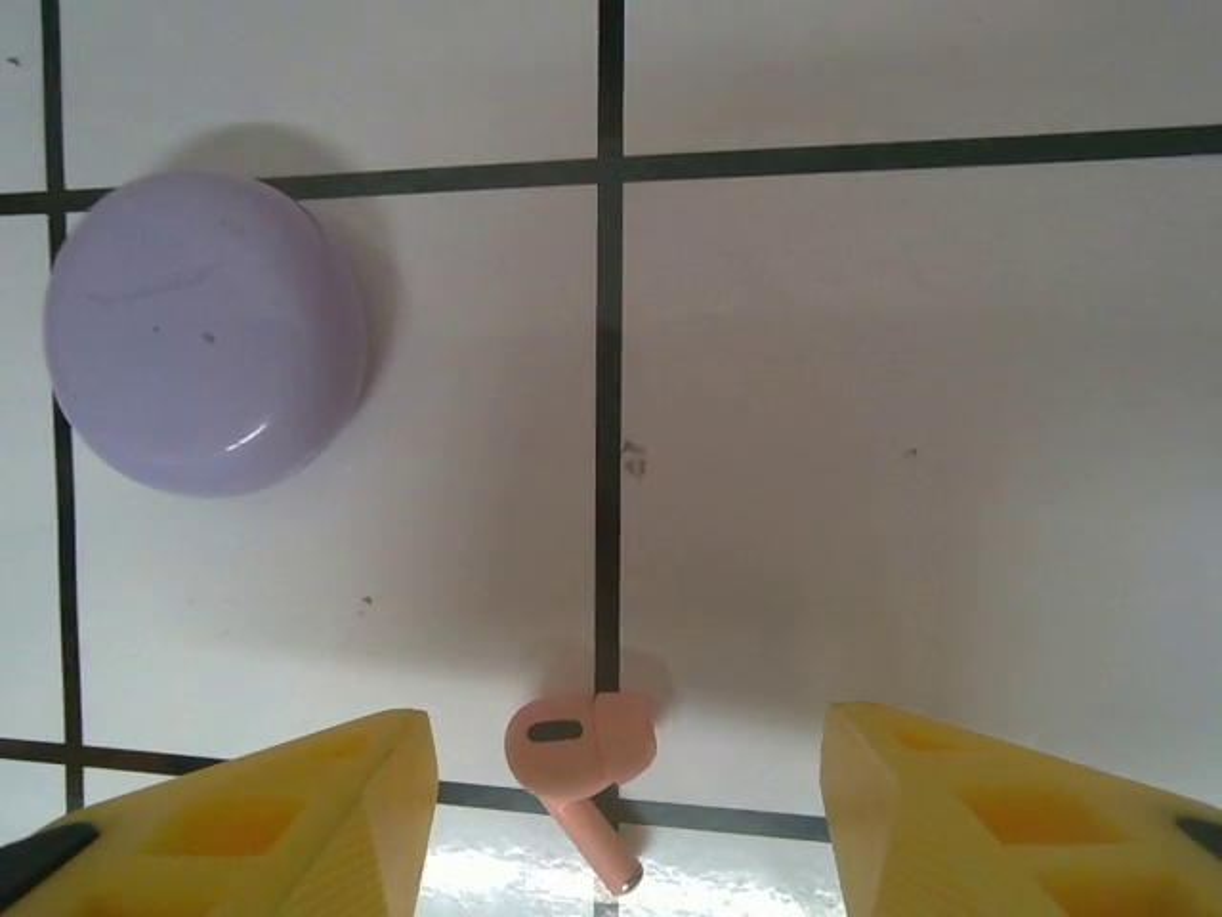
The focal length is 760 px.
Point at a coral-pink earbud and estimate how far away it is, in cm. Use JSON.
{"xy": [569, 746], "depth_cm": 10.9}
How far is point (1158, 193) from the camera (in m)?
0.10
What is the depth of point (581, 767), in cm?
10.8
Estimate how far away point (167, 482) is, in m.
0.11
